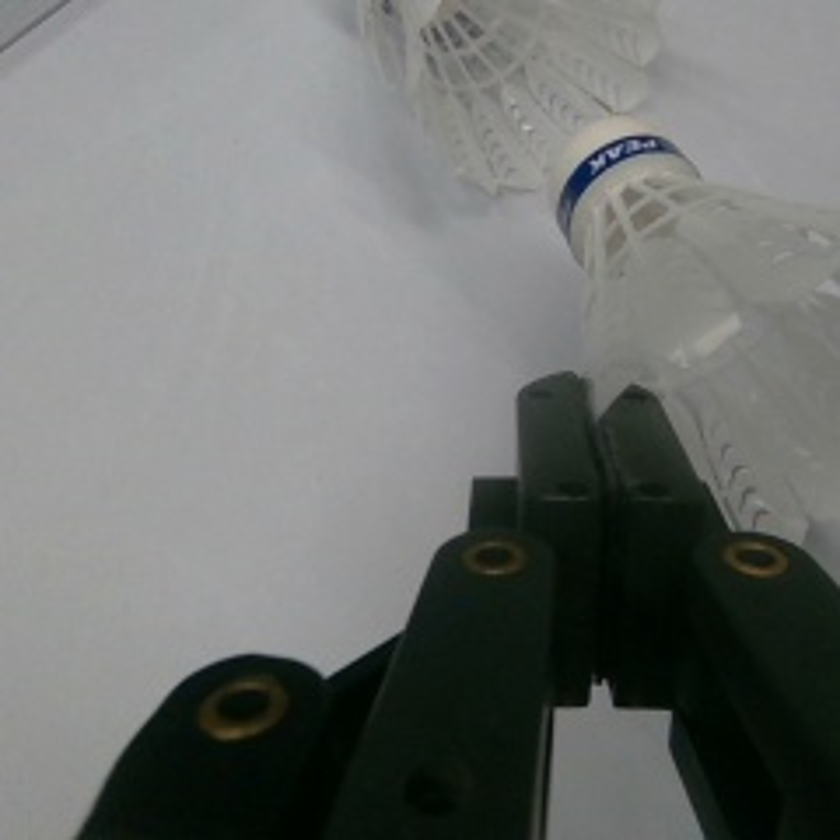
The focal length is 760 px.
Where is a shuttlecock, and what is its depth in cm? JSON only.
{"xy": [509, 68], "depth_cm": 20.2}
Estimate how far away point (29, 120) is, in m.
0.222
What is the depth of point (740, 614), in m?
0.065
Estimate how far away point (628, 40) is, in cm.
19.9
